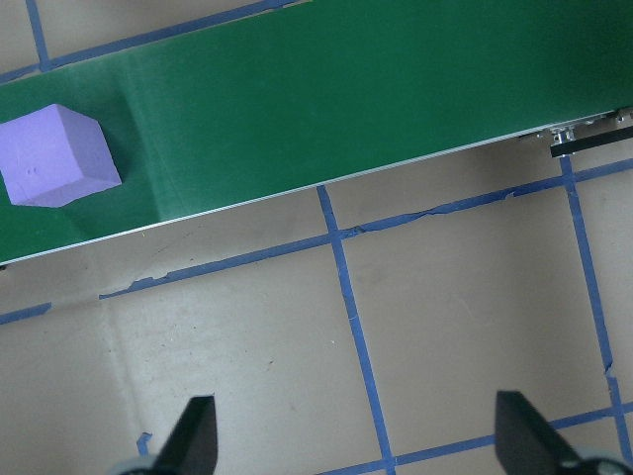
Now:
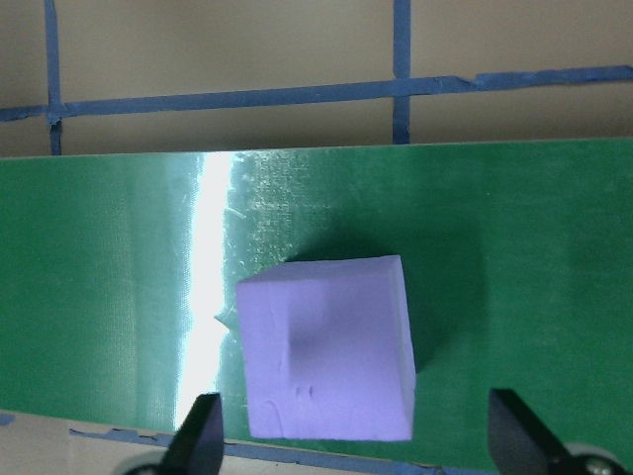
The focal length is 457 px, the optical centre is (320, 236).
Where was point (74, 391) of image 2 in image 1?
[115, 214]
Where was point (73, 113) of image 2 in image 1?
[59, 66]
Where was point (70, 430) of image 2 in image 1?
[99, 300]
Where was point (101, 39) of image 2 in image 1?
[71, 12]
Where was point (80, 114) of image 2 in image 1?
[65, 65]
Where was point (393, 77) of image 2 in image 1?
out of view
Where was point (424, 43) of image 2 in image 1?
out of view
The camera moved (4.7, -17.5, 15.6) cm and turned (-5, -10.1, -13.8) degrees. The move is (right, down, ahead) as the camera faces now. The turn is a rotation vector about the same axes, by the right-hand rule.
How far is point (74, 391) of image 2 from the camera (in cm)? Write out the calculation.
In image 1: (115, 214)
Lens distortion: small
Corrected for the turn = (115, 214) rotated by (5, 10.1, 13.8) degrees = (218, 140)
Disparity in y = 140 - 391 = -251 px
Pixels from centre = 140 - 236 = -96 px
Depth = (focal length * move down - pixels from centre * move ahead) / disparity = (457 * (-17.5) - (-96) * 15.6) / (-251) = (-7997.5 - (-1497.6)) / (-251) = -6499.9 / (-251) = 25.9 cm
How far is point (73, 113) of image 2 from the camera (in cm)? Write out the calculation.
In image 1: (59, 66)
Lens distortion: small
Corrected for the turn = (59, 66) rotated by (5, 10.1, 13.8) degrees = (198, -13)
Disparity in y = -13 - 113 = -126 px
Pixels from centre = -13 - 236 = -249 px
Depth = (focal length * move down - pixels from centre * move ahead) / disparity = (457 * (-17.5) - (-249) * 15.6) / (-126) = (-7997.5 - (-3884.4)) / (-126) = -4113.1 / (-126) = 32.6 cm
